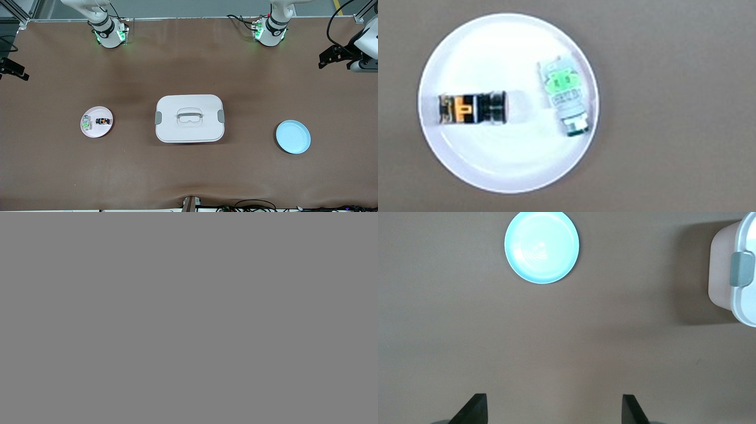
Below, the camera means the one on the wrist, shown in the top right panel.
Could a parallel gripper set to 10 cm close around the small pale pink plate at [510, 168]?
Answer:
no
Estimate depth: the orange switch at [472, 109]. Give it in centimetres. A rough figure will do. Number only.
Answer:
59
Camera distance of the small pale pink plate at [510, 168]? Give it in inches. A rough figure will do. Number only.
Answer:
25
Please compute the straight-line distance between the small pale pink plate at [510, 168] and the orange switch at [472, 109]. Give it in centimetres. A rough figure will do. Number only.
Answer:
8
